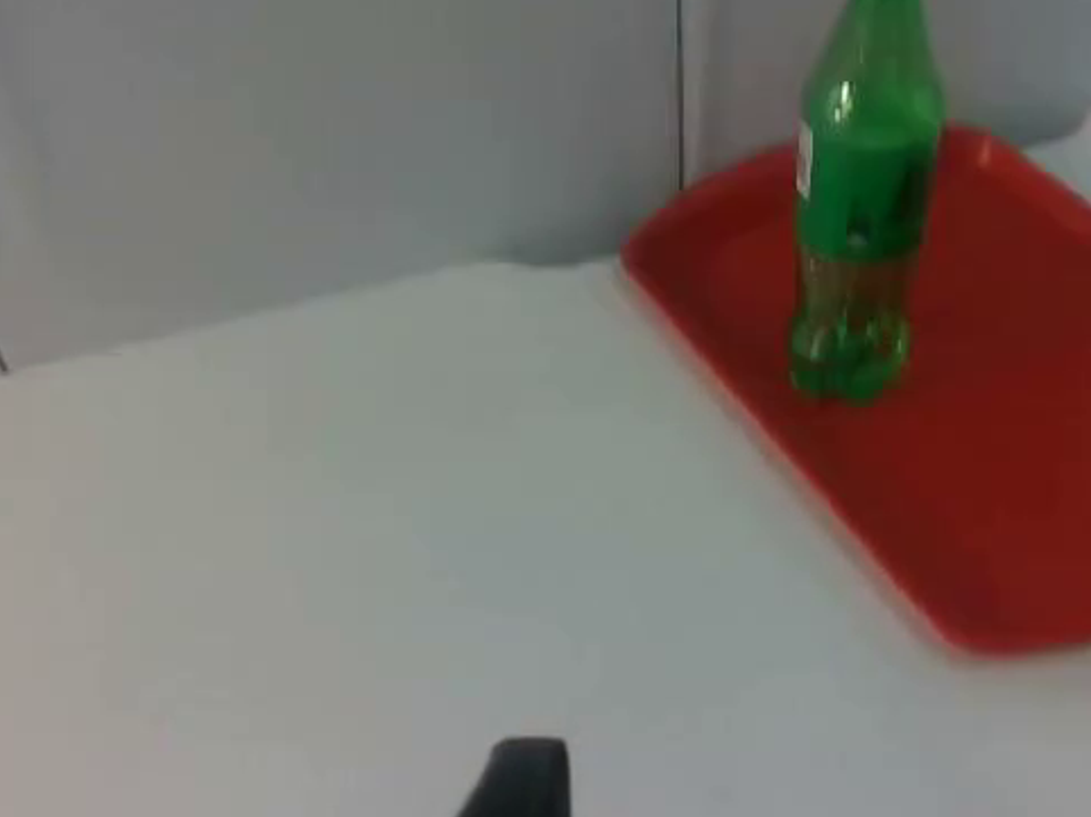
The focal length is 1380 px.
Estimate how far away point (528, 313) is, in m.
0.775
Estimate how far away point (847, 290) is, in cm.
65.9
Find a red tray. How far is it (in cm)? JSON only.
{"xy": [1087, 458], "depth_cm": 66.5}
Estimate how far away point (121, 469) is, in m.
0.696
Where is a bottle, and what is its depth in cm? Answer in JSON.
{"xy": [872, 114], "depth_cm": 58.9}
